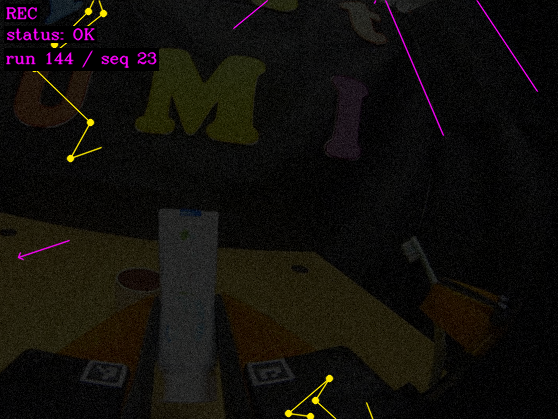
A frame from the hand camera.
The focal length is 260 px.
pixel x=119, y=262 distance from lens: 0.484m
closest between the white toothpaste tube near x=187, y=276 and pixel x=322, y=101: the white toothpaste tube near x=187, y=276
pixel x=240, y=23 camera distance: 0.589m
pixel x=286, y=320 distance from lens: 0.441m
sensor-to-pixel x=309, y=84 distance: 0.696m
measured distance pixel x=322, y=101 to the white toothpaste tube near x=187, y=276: 0.744m
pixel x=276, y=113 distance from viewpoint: 0.681m
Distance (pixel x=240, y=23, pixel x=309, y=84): 0.310m
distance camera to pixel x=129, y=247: 0.573m
